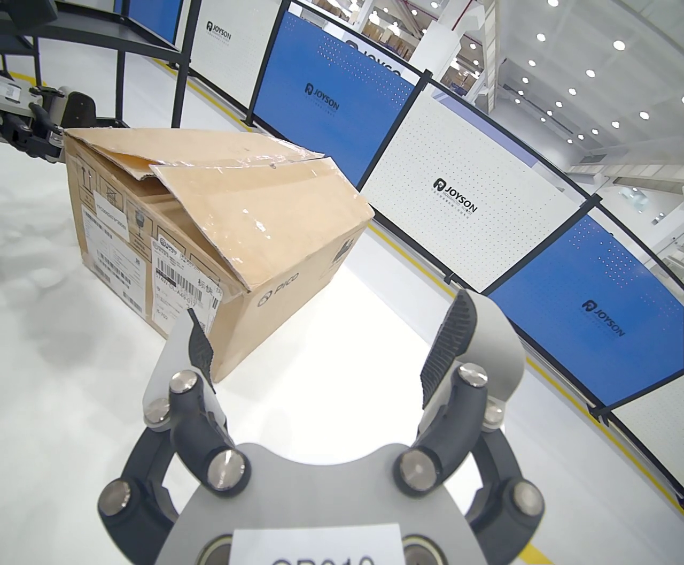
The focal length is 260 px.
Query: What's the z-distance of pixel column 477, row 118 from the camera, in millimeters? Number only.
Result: 1854
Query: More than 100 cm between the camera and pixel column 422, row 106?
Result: yes
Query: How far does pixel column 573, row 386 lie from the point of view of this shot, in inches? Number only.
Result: 83.1
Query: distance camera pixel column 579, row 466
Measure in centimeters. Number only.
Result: 150.4
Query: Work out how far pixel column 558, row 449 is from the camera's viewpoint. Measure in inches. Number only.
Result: 59.6
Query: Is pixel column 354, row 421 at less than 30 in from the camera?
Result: yes
